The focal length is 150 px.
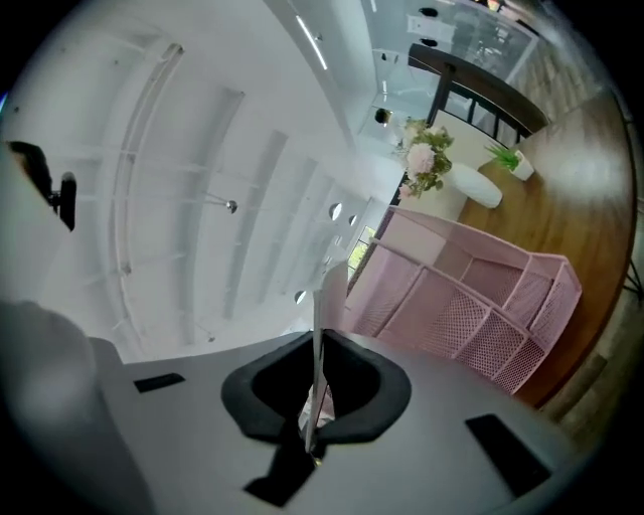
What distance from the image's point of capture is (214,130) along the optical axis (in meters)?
1.565
